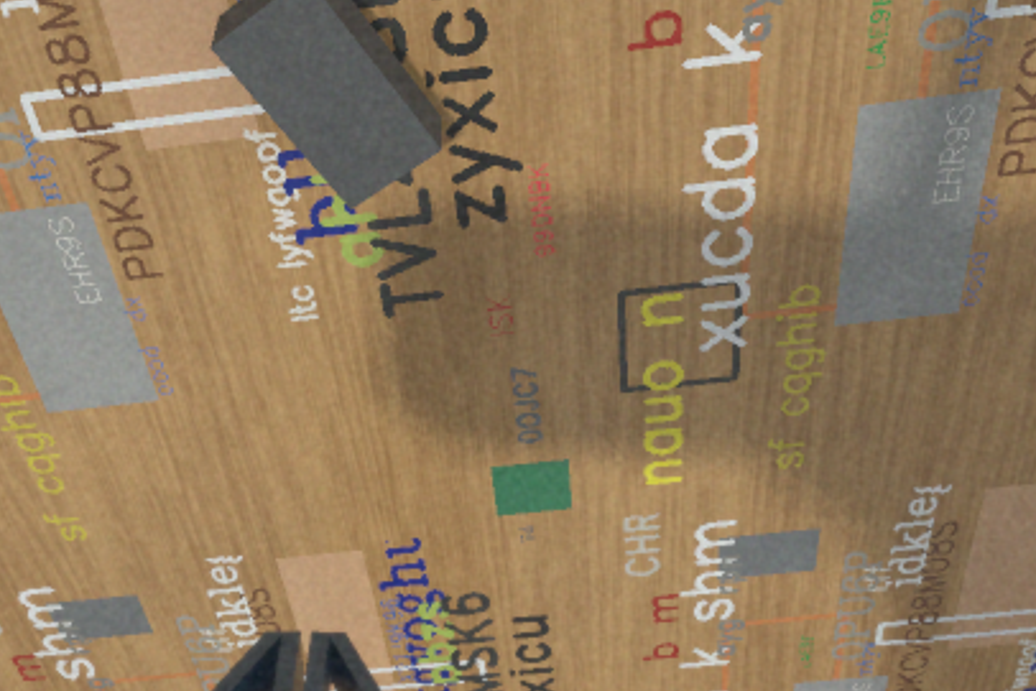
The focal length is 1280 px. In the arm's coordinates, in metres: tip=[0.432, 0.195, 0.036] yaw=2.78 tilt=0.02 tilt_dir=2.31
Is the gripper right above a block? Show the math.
Block: pixel (327, 80)
Where the gripper would land: (352, 79)
Error right in the image: about -0.004 m
Error up in the image: about 0.000 m
Image right, in the arm's axes = (cos(yaw), sin(yaw)) = (cos(2.78), sin(2.78)) = (-0.935, 0.354)
Image up, in the arm's axes = (-sin(yaw), cos(yaw)) = (-0.354, -0.935)
Move = error right * image right + error up * image up = -0.004 * (-0.935, 0.354) + 0.000 * (-0.354, -0.935) = (0.004, -0.001) m
New position = tip + move = (0.432, 0.195) + (0.004, -0.001) = (0.436, 0.194) m
Length of the move = sqrt(0.004^2 + (-0.001)^2) = 0.004 m
Lined up (within 0.02 m)? 0.004 < 0.02, so yes
